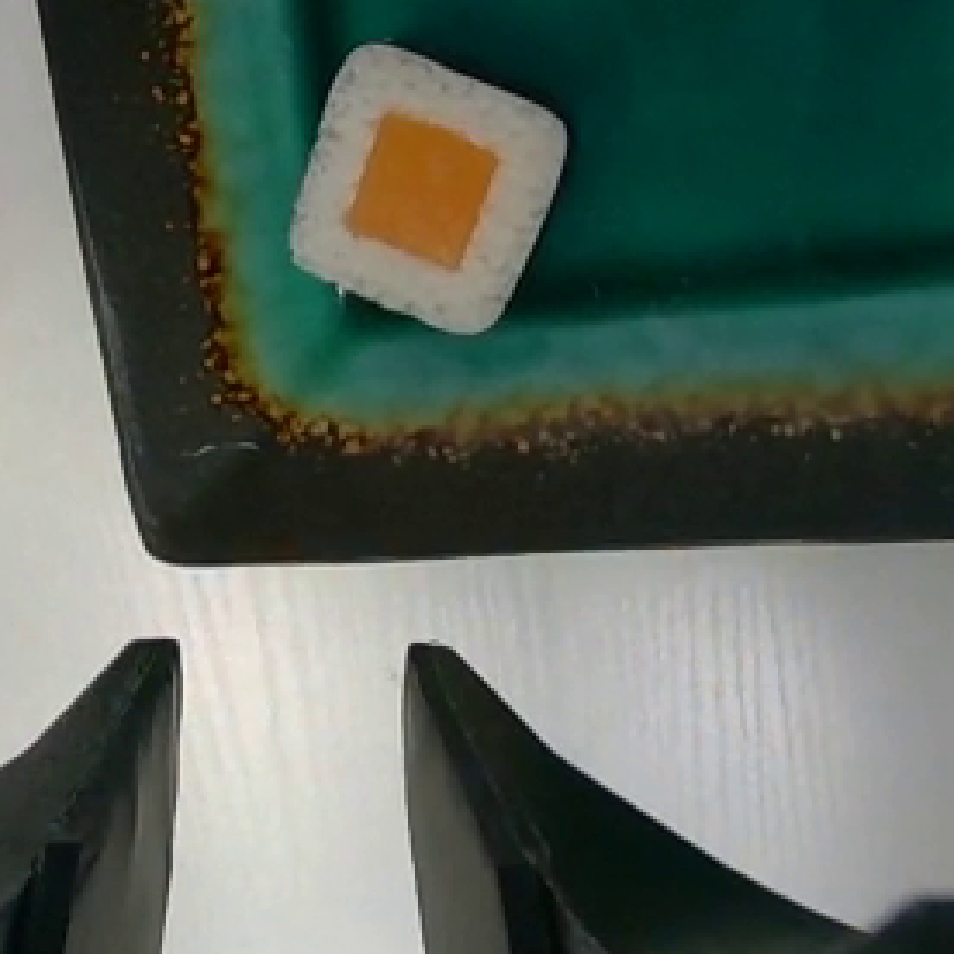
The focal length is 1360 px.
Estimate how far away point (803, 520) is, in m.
0.228
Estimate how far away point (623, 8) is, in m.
0.227
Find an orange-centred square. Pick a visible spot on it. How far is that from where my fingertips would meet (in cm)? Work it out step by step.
Where the fingertips would meet: pixel (288, 672), depth: about 14.9 cm
Orange-centred square: pixel (423, 188), depth: about 22.3 cm
Forward = object depth - fingertip depth = 22.3 - 14.9 = 7.4 cm
Right of the fingertips: about 2.1 cm
Down from the fingertips: about -7.0 cm
Distance = sqrt(forward^2 + right^2 + down^2) = sqrt(7.4^2 + 2.1^2 + (-7.0)^2) = 10.4 cm
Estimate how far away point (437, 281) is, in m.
0.228
